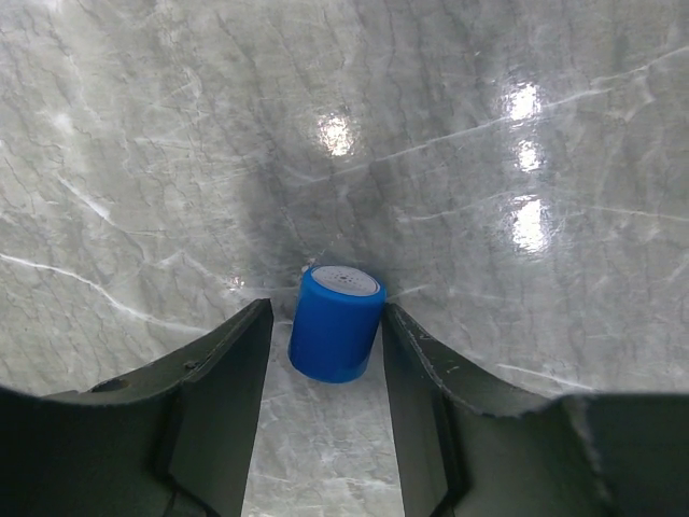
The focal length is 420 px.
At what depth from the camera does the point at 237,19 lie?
4.95 inches

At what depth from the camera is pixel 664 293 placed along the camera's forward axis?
0.463 feet

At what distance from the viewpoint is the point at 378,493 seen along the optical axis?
183mm

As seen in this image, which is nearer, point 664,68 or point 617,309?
point 664,68

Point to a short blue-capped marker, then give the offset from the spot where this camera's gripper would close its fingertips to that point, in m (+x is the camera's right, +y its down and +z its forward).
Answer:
(336, 324), offset (0.004, 0.001, -0.024)

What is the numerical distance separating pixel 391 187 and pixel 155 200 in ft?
0.27

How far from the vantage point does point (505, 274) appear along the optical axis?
0.473ft

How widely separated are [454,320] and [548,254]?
39 mm

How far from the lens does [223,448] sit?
9.3cm

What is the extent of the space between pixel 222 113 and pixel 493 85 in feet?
0.28

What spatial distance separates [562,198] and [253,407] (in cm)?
11.6

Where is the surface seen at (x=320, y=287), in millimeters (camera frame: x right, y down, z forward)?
(-7, 8, 125)

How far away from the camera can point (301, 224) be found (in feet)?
0.48

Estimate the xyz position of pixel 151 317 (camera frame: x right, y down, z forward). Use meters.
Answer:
(-0.075, 0.022, 0.164)

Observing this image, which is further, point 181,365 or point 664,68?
point 664,68

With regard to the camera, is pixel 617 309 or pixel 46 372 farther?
pixel 46 372

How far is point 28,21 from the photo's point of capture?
0.432 ft

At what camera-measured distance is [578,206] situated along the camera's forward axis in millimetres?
134
